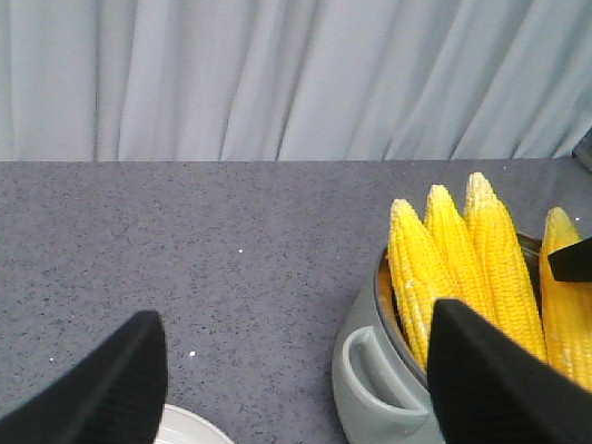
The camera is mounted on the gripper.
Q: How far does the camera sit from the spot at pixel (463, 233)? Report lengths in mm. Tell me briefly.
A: Maybe 456 millimetres.
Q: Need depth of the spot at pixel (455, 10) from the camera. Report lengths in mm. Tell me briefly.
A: Roughly 704 millimetres from the viewpoint.
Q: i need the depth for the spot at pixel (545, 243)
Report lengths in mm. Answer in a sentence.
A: I'd say 478 millimetres.
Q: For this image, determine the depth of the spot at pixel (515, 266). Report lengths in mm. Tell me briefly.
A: About 459 millimetres from the camera.
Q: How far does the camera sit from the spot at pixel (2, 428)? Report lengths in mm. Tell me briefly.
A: Somewhere near 73 millimetres.
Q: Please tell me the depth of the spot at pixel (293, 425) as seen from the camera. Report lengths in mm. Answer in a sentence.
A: It's 461 millimetres away.
